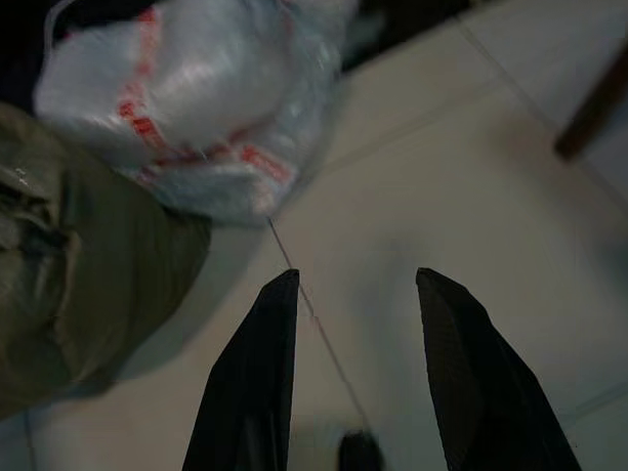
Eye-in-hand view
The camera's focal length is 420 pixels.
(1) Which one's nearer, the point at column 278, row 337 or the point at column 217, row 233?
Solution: point at column 278, row 337
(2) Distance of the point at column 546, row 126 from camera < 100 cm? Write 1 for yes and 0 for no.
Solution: 1
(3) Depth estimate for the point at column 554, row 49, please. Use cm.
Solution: 84.7
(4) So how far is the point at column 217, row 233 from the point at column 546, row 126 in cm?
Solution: 66.9
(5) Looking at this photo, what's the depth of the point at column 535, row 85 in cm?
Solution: 82.5
